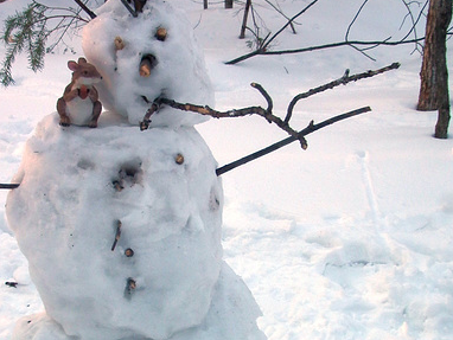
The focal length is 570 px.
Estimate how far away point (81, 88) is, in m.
1.819
